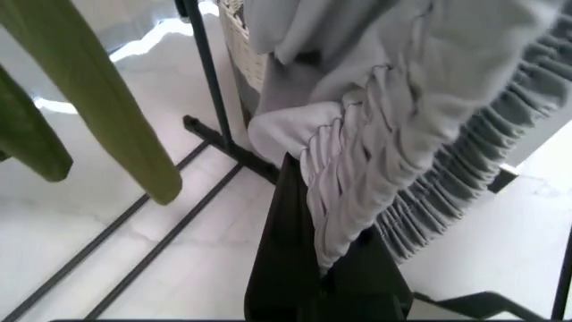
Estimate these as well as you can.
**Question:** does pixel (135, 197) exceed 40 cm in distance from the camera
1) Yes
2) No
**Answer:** 1) Yes

